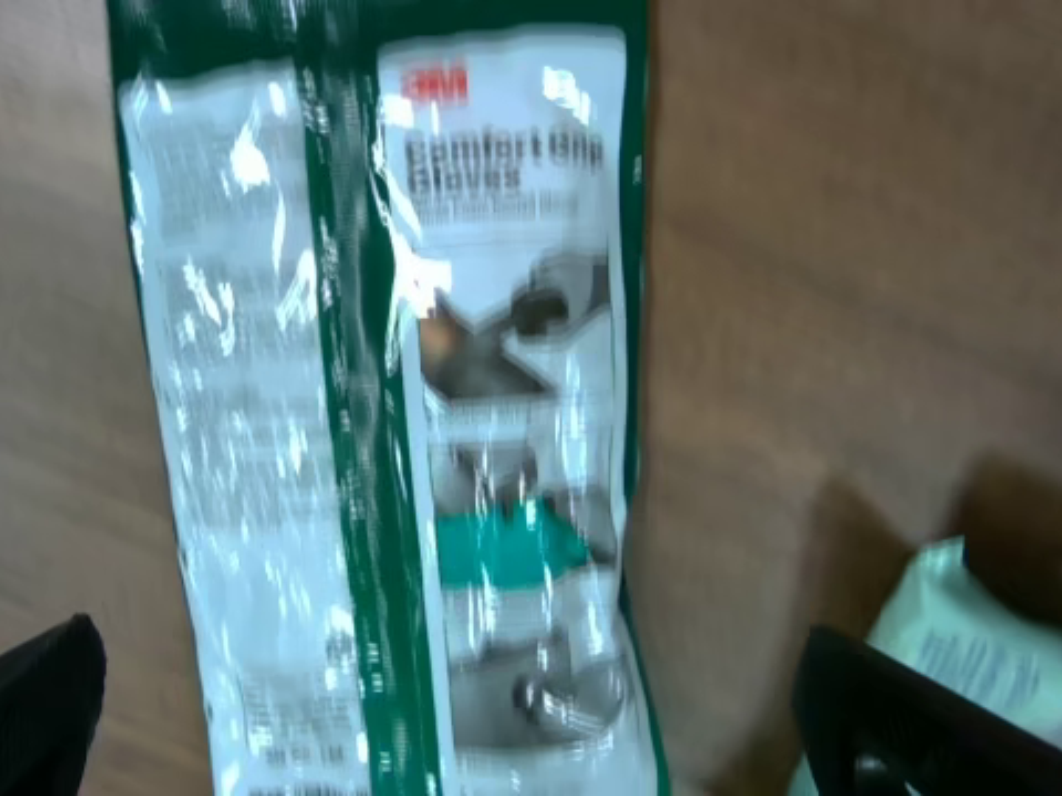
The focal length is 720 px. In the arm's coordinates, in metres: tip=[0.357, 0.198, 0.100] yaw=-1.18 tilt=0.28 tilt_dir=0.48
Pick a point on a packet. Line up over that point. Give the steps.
Packet: at (379, 147)
Spot straight below the gripper: (459, 479)
Gap right in the picture ~ -0.020 m
Gap up in the picture ~ 0.082 m
Picture right, in the arm's axes = (cos(yaw), sin(yaw)) = (cos(-1.18), sin(-1.18)) = (0.381, -0.925)
Picture up, in the arm's axes = (-sin(yaw), cos(yaw)) = (0.925, 0.381)
Move = gap right * picture right + gap up * picture up = -0.020 * (0.381, -0.925) + 0.082 * (0.925, 0.381) = (0.068, 0.050) m
Goal = tip + move = (0.357, 0.198) + (0.068, 0.050) = (0.425, 0.248) m
Length of the move = sqrt(0.068**2 + 0.050**2) = 0.084 m
Lined up to begin with (within 0.02 m)? 0.084 >= 0.02, so no
